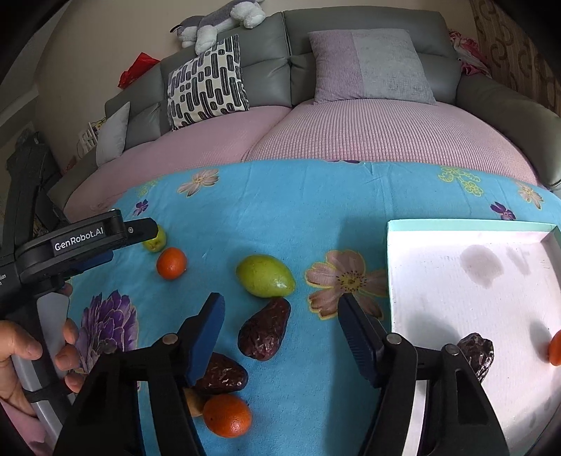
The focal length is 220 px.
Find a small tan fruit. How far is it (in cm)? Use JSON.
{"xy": [195, 402], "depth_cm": 11.9}
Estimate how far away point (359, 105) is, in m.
0.478
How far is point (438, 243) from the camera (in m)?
0.172
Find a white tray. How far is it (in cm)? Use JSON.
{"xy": [456, 239], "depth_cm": 16.2}
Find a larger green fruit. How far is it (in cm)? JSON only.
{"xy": [265, 276], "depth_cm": 17.4}
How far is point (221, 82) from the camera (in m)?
0.654
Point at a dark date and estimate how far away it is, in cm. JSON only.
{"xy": [265, 330], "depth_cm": 14.1}
